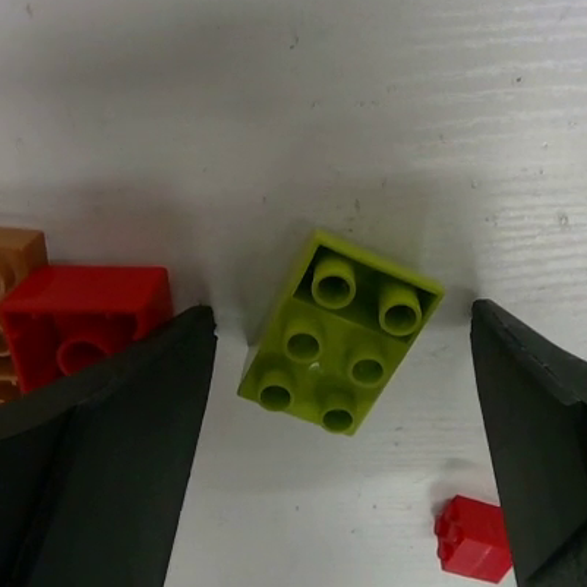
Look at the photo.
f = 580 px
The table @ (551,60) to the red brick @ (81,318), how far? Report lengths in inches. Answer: ~4.7 in
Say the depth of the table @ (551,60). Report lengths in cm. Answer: About 12.5 cm.
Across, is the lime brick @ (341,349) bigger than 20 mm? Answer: Yes
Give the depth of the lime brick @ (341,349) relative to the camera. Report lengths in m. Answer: Depth: 0.135 m.
